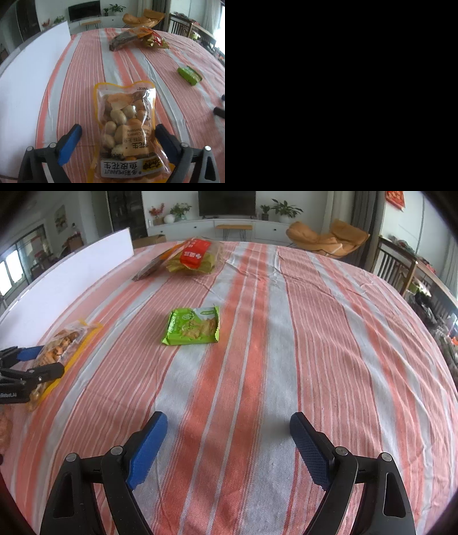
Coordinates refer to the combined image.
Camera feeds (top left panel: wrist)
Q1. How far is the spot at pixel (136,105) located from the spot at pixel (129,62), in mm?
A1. approximately 126 mm

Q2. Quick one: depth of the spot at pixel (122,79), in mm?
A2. approximately 167 mm

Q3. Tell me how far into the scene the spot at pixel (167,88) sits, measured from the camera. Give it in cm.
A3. approximately 14.8 cm

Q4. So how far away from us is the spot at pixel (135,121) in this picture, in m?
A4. approximately 0.091 m

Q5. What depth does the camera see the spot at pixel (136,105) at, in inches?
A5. approximately 4.2 in

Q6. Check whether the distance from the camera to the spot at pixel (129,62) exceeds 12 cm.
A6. yes

